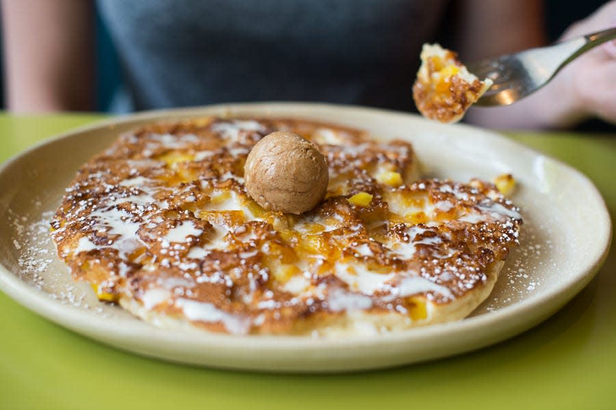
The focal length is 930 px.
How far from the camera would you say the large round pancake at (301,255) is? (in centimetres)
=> 42 cm.
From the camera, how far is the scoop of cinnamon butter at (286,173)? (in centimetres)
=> 43 cm.
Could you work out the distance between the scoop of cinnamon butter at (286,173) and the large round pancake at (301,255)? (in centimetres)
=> 4 cm.
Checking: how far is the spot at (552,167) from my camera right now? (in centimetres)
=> 54 cm.
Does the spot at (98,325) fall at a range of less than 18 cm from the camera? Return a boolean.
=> False
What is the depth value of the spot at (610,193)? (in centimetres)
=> 55 cm.
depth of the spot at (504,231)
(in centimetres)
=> 45 cm.
